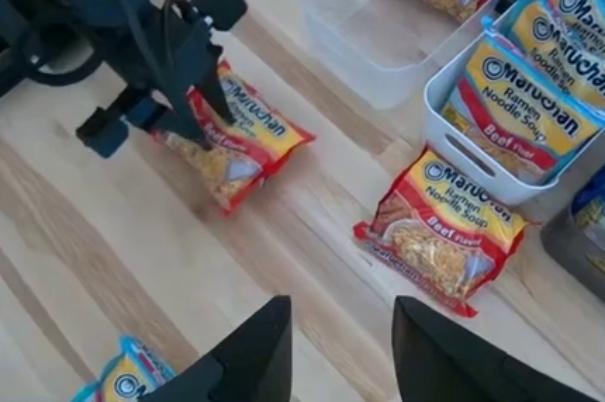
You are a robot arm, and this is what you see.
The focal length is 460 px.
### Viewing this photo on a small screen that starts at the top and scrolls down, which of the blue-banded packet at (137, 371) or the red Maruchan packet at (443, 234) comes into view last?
the blue-banded packet

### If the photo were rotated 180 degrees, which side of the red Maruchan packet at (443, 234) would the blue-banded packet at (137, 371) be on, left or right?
right

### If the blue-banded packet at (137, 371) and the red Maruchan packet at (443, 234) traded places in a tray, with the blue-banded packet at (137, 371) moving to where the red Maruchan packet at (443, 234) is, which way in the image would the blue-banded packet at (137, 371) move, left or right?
right

